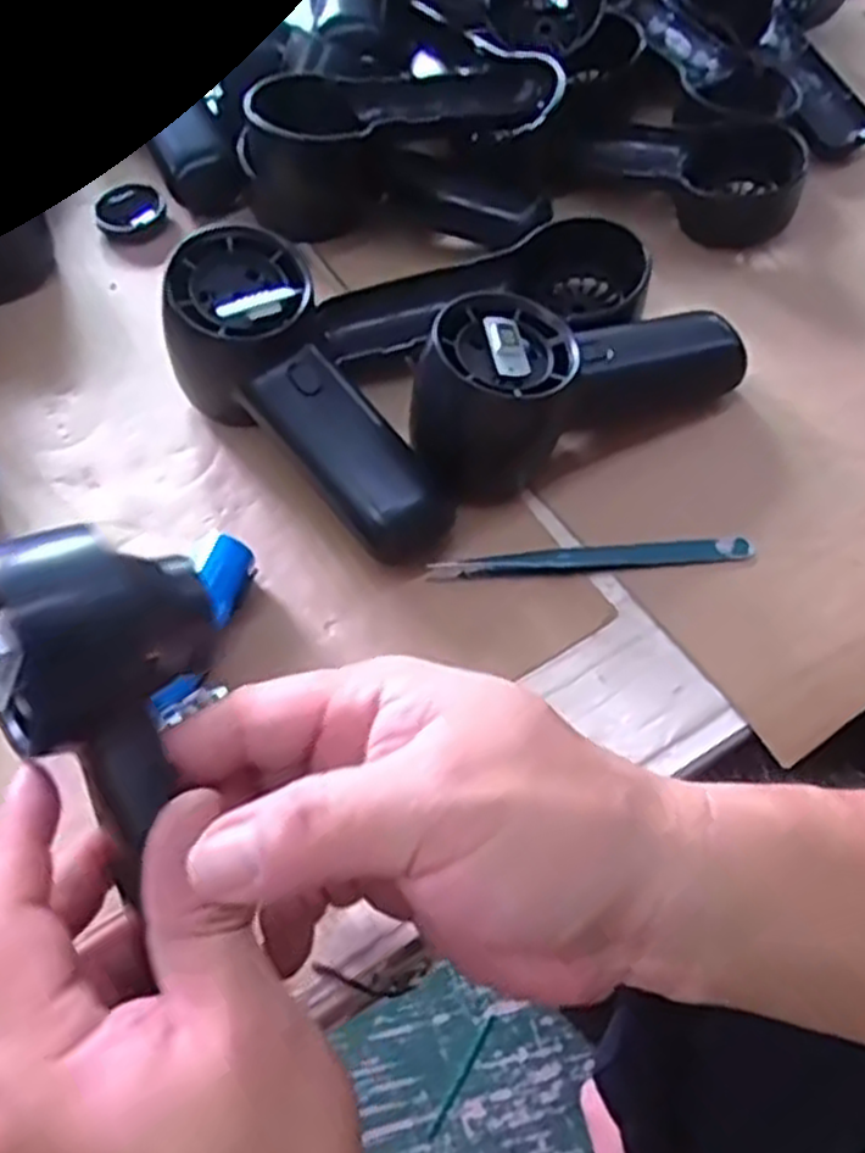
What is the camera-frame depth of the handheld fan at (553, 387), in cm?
38.3
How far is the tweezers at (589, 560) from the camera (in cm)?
36.9
